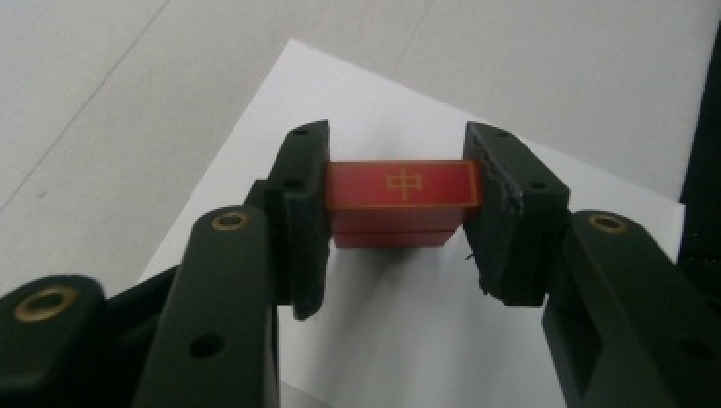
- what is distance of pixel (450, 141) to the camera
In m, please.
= 0.147
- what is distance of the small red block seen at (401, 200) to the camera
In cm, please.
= 9.8
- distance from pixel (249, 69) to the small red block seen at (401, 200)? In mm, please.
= 90
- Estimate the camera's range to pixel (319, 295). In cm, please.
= 9.0
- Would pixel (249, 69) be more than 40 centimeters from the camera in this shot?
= nope
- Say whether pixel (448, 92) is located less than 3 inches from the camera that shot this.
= nope
